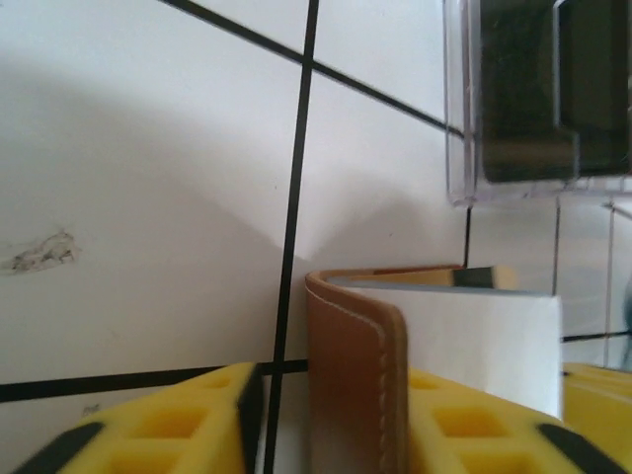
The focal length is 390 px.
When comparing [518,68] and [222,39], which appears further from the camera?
[518,68]

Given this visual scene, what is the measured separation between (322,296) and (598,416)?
74 millimetres

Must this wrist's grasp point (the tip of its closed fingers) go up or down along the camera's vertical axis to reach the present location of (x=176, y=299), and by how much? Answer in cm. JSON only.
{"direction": "up", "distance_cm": 1.8}

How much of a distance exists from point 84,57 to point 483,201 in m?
0.170

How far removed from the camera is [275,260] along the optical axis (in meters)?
0.122

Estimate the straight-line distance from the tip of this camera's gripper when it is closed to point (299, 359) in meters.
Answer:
0.035

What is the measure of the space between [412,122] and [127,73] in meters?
0.109

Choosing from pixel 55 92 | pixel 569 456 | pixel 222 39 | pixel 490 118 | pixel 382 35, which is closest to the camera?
pixel 569 456

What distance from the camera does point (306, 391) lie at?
13.0cm

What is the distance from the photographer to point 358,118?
5.65 inches

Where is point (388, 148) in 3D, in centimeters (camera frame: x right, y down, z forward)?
(2.9, -3.5, 15.3)

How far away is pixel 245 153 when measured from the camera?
0.381ft

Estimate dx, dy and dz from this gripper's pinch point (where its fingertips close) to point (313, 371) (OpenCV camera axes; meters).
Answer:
(-0.002, 0.004, 0.020)

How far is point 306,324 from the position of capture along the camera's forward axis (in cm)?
12.8

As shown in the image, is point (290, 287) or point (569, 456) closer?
point (569, 456)

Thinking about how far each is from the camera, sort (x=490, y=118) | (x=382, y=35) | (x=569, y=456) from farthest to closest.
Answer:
(x=490, y=118)
(x=382, y=35)
(x=569, y=456)

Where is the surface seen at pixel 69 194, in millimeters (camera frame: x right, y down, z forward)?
(-56, -10, 89)

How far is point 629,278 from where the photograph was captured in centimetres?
33.4

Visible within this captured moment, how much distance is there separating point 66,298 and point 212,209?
42mm

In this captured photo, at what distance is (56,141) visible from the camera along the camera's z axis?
88 millimetres

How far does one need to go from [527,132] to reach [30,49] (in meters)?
0.170

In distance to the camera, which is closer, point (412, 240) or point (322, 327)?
point (322, 327)

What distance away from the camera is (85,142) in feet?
0.299

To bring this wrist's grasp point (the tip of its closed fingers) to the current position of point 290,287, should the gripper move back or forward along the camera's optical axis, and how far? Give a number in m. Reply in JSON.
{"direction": "forward", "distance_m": 0.032}

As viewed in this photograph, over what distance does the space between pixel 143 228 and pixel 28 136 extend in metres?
0.031

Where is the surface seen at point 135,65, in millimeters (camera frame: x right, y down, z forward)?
(-45, -44, 98)

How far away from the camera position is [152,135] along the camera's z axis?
10.0 cm
